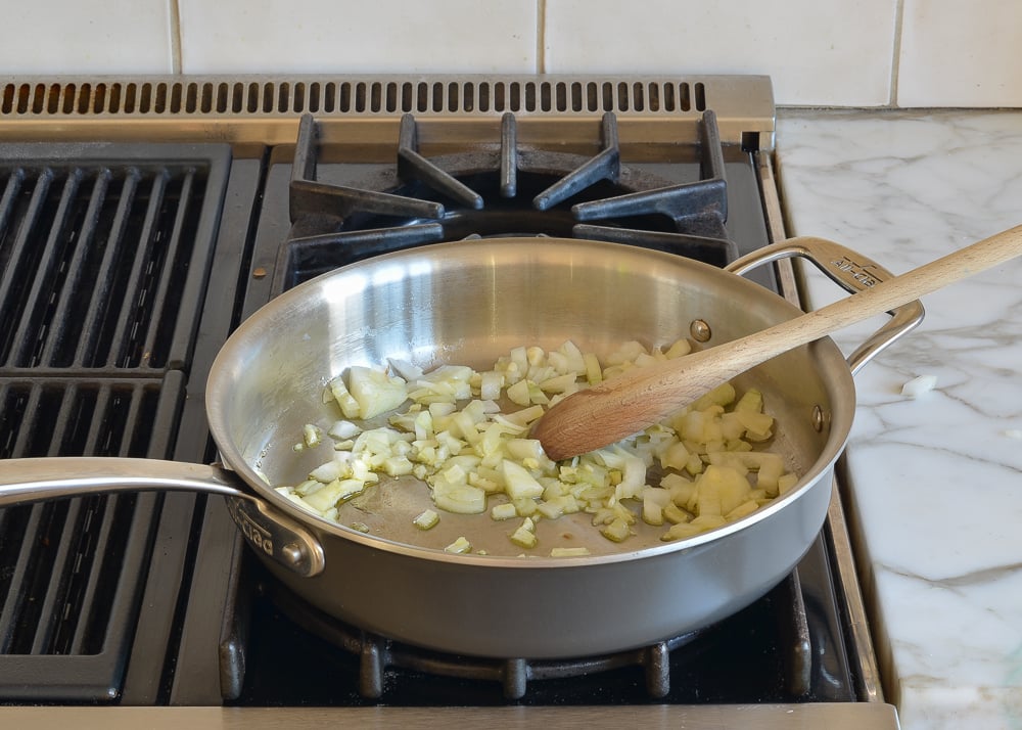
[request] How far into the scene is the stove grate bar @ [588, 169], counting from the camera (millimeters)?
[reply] 962 mm
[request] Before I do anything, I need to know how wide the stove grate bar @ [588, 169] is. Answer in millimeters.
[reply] 13 mm
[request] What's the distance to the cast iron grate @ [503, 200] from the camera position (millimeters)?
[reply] 983 mm
